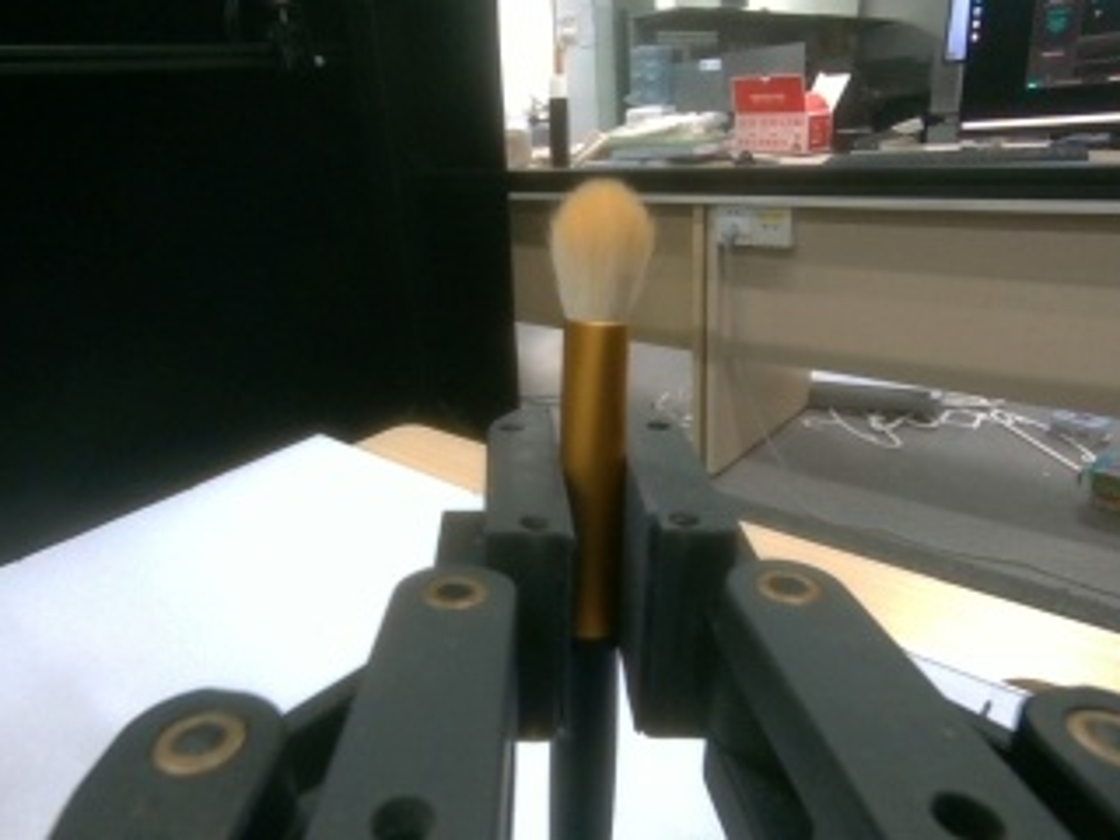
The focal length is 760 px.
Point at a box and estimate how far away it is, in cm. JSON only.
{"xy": [782, 113], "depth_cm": 171.1}
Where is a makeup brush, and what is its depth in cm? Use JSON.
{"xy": [600, 222], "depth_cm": 9.4}
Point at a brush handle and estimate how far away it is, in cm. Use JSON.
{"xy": [589, 439], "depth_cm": 9.2}
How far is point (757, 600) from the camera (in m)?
0.069
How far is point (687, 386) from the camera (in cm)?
208.1
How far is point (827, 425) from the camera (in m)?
2.028
